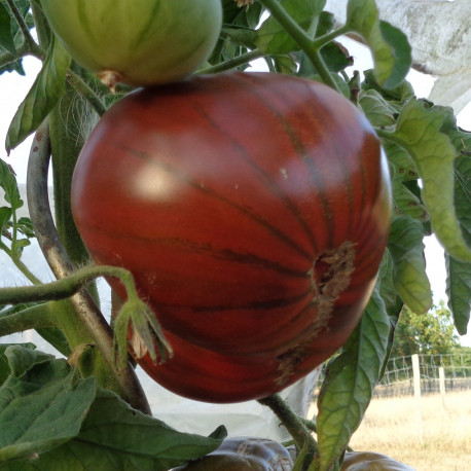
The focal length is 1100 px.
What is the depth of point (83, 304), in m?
0.389
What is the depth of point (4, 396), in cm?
35.8
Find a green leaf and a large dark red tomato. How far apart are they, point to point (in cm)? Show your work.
Green leaf: pixel (40, 96), depth ≈ 36.8 cm
Large dark red tomato: pixel (239, 224), depth ≈ 30.4 cm
Offset across the image ≈ 7.9 cm
Depth offset = 36.8 - 30.4 = 6.4 cm
Distance = √(offset across the image² + depth offset²) = √(7.9² + 6.4²) = 10.2 cm
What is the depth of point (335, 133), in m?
0.319
